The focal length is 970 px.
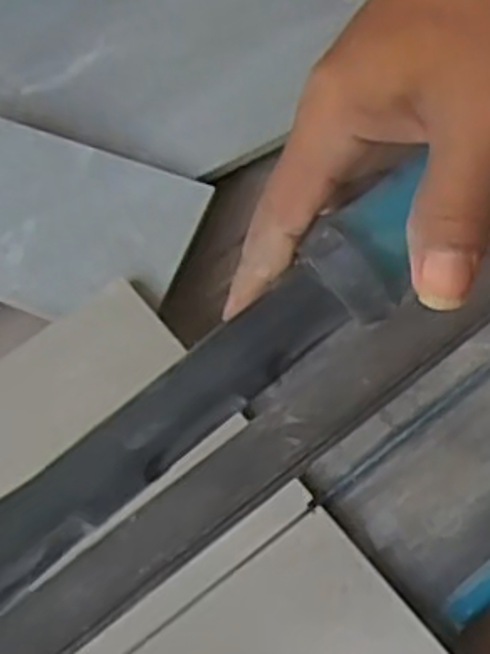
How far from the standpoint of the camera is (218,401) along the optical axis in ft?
1.00

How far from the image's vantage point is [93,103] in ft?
2.06

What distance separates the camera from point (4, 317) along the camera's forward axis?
58.0cm

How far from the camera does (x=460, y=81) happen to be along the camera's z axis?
273 millimetres

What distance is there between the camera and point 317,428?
38.6cm

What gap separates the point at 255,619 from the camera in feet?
1.46

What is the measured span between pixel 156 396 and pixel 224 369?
2.3 cm

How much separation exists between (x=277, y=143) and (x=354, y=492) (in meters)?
0.23

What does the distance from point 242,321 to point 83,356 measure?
9.05 inches

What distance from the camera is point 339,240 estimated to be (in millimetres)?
298

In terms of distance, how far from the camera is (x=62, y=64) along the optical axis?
0.66 metres

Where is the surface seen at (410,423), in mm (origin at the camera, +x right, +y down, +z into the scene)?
(84, 49, 487)

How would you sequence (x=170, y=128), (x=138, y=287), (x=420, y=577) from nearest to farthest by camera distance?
(x=420, y=577) < (x=138, y=287) < (x=170, y=128)

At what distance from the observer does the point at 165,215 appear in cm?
57.3

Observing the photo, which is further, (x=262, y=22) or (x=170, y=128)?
(x=262, y=22)

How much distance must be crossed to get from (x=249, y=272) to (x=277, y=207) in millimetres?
24

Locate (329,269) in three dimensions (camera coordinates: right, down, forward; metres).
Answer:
(0.027, -0.018, 0.302)

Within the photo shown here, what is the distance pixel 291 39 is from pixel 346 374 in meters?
0.34

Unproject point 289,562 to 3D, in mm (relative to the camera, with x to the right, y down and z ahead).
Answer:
(21, 111, 454)

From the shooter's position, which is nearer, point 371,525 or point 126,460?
point 126,460

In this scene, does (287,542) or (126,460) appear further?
(287,542)

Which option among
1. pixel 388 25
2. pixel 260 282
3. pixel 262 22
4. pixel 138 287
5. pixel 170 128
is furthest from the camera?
pixel 262 22

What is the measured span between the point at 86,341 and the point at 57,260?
64 millimetres
